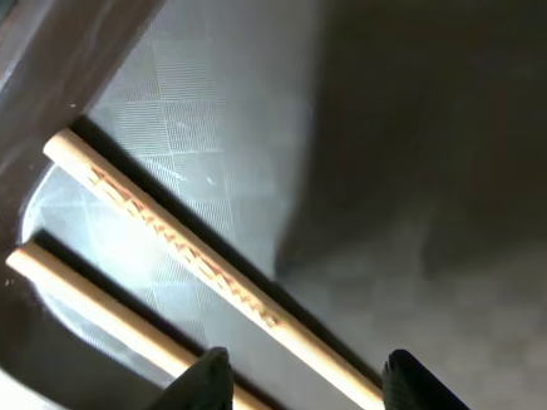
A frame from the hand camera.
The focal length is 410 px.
Operator question: is the brown tray located at column 507, row 188 on the right of the gripper? Answer yes or no.
=> yes
By how much should the gripper move forward to bring its tips level with the brown tray located at column 507, row 188? Report lengths in cm. A rough figure will do.
=> 3 cm
